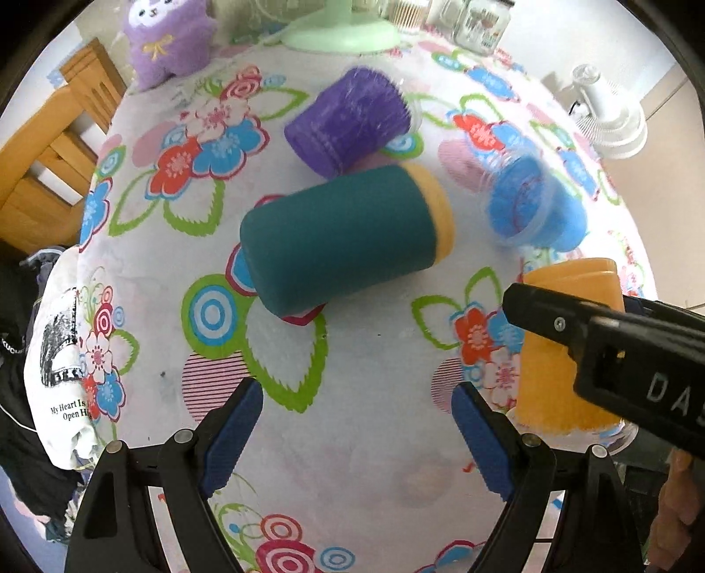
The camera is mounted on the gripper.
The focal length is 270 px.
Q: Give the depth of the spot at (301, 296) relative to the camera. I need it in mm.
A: 133 mm
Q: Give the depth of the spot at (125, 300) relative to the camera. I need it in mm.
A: 158 mm
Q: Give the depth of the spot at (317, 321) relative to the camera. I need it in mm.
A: 169 mm
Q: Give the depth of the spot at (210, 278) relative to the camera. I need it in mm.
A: 168 mm
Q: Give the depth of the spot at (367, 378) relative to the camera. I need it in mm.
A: 166 mm
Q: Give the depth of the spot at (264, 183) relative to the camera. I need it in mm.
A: 184 mm
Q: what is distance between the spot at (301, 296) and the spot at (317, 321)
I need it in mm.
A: 39 mm
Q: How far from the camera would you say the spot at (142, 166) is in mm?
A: 180 mm
